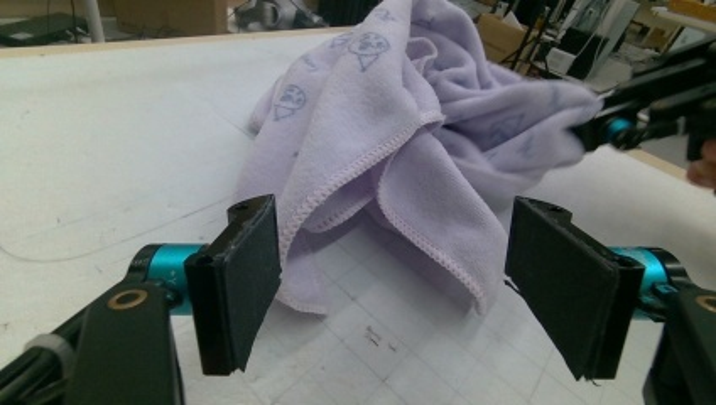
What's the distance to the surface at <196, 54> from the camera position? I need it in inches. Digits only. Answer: 14.1
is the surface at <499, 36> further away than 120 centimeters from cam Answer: Yes
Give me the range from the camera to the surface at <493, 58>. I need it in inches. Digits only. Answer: 106.9
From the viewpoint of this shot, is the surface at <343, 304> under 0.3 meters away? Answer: Yes
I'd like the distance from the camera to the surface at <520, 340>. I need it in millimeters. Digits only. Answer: 176
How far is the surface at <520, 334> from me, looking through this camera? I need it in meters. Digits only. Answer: 0.179
